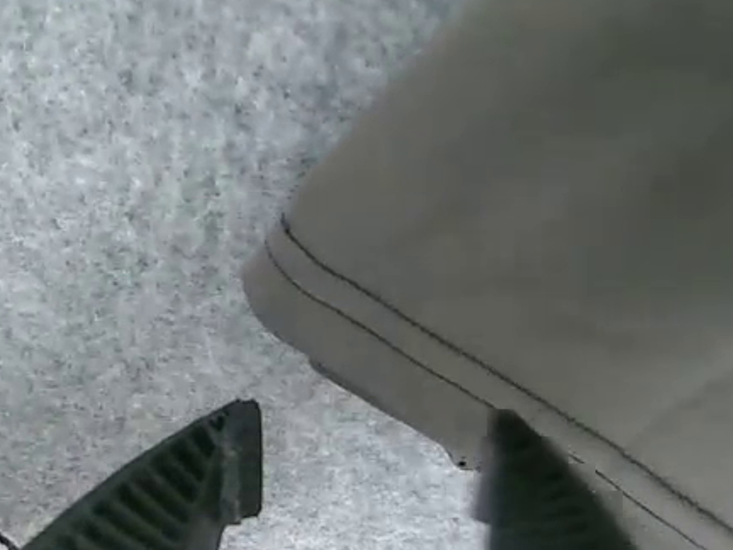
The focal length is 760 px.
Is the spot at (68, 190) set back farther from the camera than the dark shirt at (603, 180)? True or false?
true
